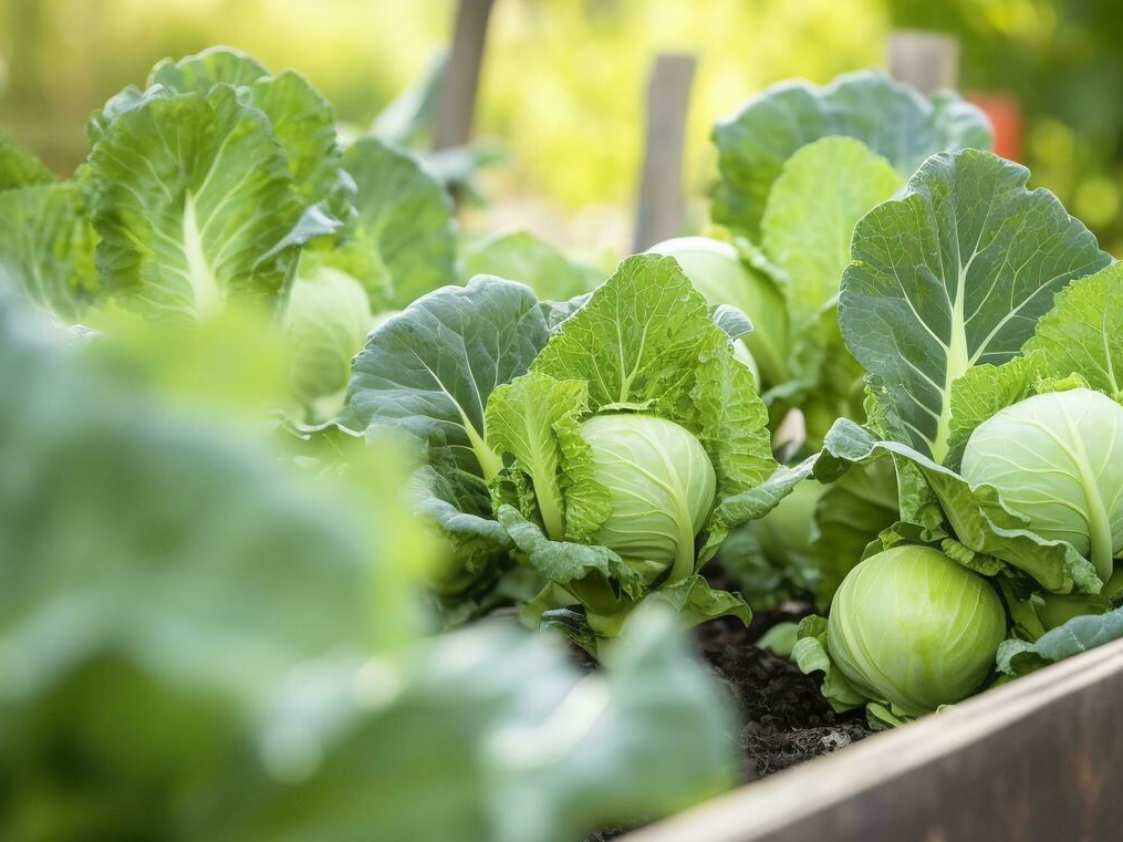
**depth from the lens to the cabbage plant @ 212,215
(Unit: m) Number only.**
1.65

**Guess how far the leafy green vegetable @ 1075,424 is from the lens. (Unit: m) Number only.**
1.47

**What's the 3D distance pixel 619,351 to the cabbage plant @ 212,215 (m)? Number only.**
0.37

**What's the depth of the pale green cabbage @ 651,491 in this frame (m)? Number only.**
1.51

